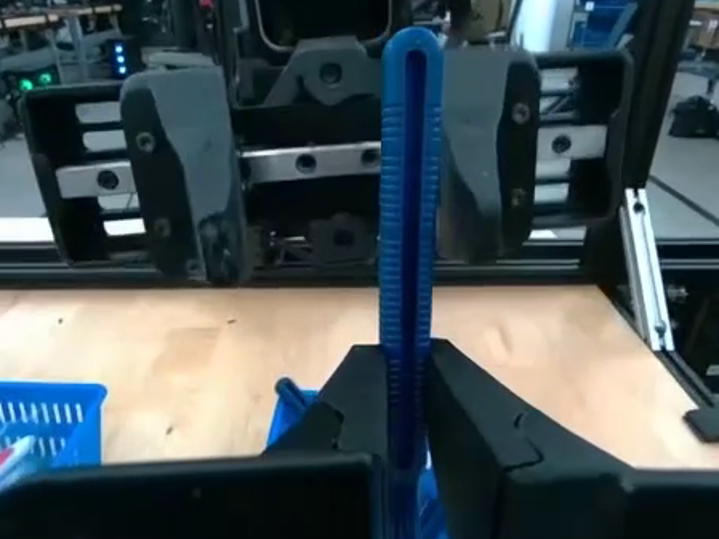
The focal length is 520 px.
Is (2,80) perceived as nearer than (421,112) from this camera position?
No

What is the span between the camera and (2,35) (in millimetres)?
4070

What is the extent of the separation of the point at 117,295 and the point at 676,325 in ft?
1.910

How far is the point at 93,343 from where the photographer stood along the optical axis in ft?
1.452

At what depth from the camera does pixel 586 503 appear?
4.2cm

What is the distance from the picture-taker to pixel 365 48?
16.9 cm

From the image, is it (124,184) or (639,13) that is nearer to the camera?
(124,184)

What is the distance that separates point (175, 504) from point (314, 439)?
0.030 meters

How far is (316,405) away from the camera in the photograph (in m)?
0.075

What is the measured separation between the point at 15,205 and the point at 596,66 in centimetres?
339.6

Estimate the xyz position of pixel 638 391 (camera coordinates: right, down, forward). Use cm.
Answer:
(21.4, 9.3, 39.5)

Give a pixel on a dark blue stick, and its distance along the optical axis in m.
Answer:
(407, 215), 0.094 m

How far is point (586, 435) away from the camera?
35.6 centimetres

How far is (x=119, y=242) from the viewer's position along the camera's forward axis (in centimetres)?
17.2

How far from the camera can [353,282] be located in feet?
1.721

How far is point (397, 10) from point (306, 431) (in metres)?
0.147

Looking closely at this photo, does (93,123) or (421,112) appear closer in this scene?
(421,112)

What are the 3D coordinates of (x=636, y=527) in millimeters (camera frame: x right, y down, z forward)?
(20, 18, 37)
